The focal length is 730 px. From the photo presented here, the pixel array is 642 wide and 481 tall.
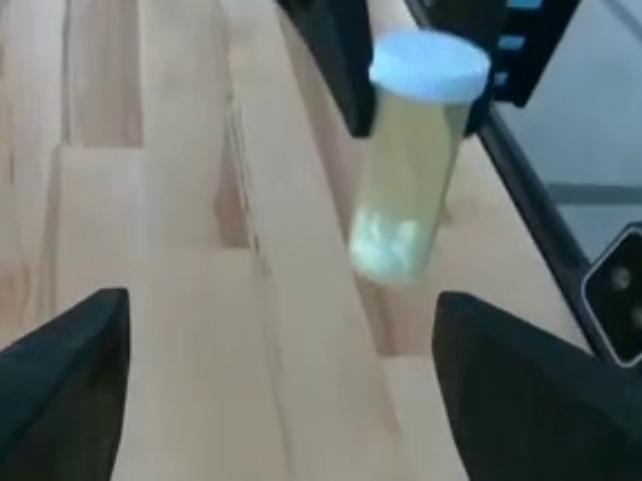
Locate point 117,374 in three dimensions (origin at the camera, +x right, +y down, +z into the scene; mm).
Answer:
(-27, 18, 93)

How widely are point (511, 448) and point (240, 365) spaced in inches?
7.73

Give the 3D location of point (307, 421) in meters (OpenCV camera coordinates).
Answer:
(-0.006, 0.066, 0.268)

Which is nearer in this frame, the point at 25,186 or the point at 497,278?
the point at 25,186

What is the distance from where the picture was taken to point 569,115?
208.1 cm

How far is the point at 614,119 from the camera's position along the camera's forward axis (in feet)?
6.910

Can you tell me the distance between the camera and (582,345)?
324mm

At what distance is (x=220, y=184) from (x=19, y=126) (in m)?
0.104

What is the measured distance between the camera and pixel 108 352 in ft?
0.285

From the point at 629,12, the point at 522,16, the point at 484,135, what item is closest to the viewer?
the point at 522,16

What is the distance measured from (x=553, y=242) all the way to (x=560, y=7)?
177mm

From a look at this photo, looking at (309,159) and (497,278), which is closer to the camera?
(497,278)

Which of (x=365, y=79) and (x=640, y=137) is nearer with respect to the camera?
(x=365, y=79)

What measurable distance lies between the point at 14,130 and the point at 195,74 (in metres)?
0.107

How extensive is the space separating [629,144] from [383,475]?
198.3 cm

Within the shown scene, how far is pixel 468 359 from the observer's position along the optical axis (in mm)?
98

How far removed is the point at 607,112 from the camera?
6.985 ft

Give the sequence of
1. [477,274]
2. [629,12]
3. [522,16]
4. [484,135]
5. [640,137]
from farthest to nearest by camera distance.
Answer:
[629,12], [640,137], [484,135], [477,274], [522,16]

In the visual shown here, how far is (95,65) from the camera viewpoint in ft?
1.259

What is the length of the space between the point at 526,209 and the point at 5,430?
0.340 metres

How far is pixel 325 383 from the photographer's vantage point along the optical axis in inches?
11.04

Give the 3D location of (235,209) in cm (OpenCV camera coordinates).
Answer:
(-4.0, -1.5, 33.3)

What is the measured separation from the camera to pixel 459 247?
348 mm
